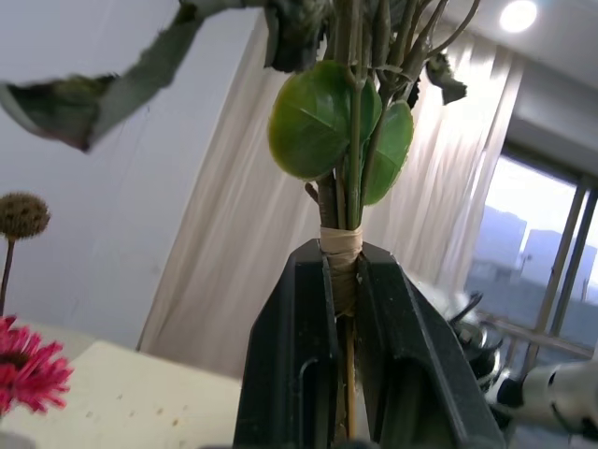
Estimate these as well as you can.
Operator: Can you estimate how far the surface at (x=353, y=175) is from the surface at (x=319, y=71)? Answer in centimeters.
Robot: 2.5 cm
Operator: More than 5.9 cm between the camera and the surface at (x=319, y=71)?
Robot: yep
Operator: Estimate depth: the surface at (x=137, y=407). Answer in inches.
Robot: 20.6 in
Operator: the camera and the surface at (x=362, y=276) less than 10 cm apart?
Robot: yep
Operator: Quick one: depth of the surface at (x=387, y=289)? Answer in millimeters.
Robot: 76 mm
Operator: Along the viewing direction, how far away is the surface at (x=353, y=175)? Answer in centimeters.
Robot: 8.4 cm
